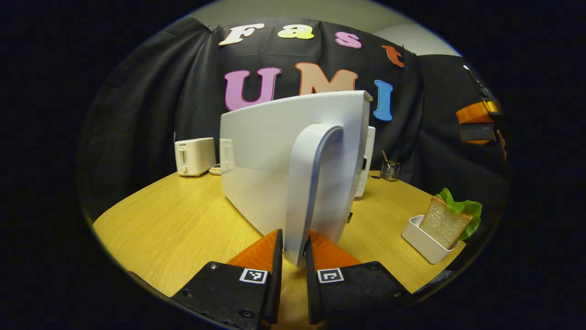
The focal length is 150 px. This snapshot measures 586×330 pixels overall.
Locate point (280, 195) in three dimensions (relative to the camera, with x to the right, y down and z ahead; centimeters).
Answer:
(-1.3, 3.3, 15.5)

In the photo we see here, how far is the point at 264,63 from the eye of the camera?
22.25 inches

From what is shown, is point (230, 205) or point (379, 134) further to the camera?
point (379, 134)

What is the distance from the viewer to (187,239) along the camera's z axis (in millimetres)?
179

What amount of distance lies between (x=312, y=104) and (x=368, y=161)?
323mm

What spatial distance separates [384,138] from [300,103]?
81.1 cm

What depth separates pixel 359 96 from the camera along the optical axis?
0.280 ft

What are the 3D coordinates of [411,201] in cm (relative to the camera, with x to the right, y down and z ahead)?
(41.8, 13.6, 37.6)

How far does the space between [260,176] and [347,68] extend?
0.812m

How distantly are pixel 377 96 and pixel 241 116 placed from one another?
0.786 meters

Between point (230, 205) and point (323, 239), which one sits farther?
point (230, 205)

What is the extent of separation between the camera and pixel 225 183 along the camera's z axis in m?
0.322

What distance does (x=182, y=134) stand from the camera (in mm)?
634

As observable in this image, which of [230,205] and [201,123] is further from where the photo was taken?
[201,123]

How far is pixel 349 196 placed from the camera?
10.3 cm

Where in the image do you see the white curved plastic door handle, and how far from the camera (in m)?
[307,183], 0.091 m

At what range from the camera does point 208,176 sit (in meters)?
0.530

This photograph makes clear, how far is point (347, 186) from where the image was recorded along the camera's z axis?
0.331 feet
